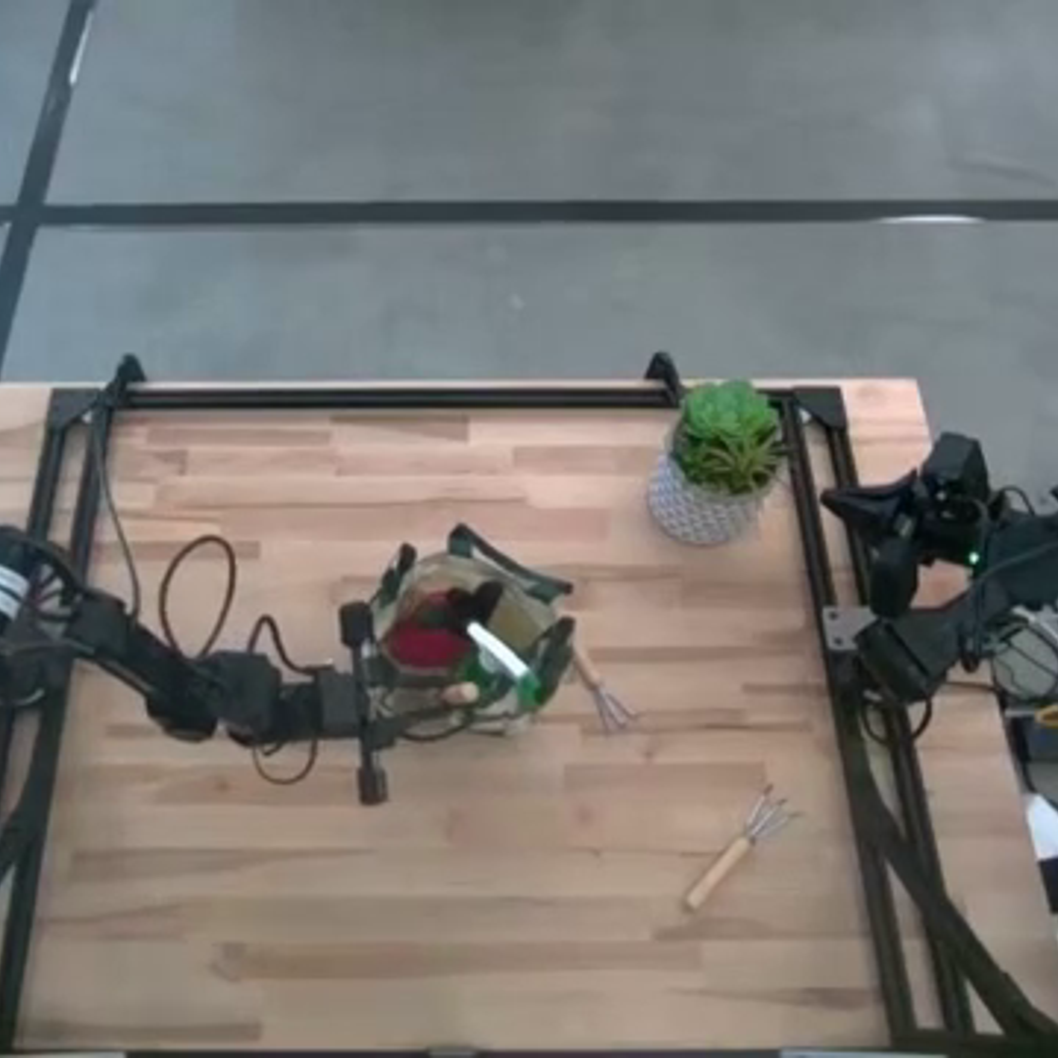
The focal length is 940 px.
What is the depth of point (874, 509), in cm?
80.7
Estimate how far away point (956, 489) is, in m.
0.724
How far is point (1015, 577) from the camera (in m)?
0.676
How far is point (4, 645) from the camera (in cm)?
68.3
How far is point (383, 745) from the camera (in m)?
0.850
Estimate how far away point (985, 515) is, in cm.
75.6
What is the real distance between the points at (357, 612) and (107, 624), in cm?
23.1
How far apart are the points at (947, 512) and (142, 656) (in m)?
0.653
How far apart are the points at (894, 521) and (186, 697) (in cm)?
63.4
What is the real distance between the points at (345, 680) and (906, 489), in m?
0.510
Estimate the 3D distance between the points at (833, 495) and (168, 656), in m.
0.606
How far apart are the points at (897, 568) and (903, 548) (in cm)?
2.2
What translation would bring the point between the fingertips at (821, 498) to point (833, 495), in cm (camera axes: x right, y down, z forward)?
0.6, -0.2, -1.2
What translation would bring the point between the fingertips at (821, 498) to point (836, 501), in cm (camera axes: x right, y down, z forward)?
0.5, 0.3, -1.9
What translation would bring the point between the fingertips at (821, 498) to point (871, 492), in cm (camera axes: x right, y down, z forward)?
3.3, -0.4, -2.7
